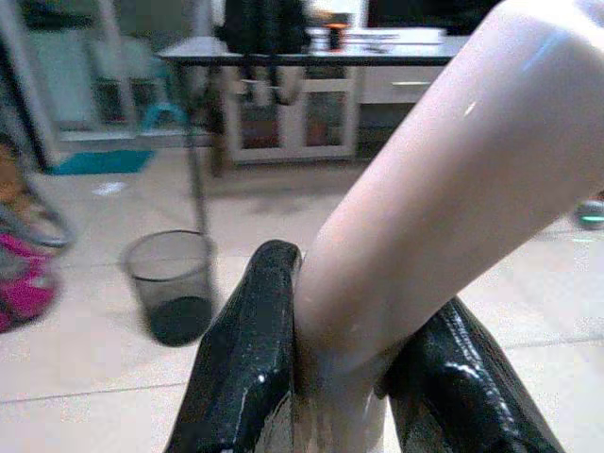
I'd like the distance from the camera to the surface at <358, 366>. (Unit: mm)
Around 67mm.
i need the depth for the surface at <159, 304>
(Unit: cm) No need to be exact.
Close to 96cm.
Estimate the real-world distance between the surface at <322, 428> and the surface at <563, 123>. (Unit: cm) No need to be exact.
That's roughly 7cm.
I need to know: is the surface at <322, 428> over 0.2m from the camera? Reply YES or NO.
NO
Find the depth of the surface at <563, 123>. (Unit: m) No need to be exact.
About 0.07m from the camera.
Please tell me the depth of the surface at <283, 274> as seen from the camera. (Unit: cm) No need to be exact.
7cm.
